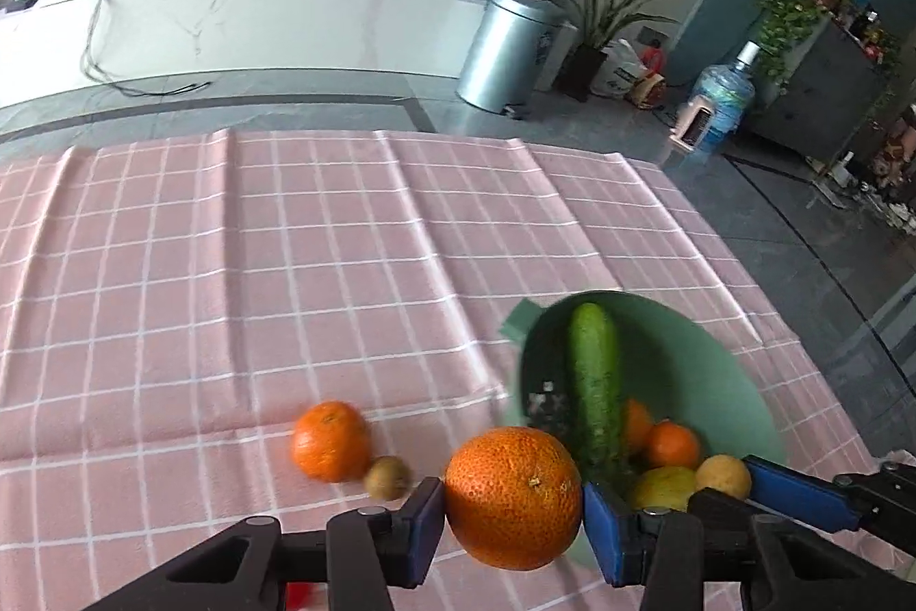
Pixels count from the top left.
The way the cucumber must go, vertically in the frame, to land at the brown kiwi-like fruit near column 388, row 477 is down.
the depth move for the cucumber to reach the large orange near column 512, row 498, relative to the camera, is closer
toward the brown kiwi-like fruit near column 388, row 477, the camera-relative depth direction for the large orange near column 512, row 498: farther
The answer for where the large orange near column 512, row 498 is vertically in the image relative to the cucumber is down.
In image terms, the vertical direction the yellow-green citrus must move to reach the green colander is up.
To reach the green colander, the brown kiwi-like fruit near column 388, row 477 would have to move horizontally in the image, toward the right.
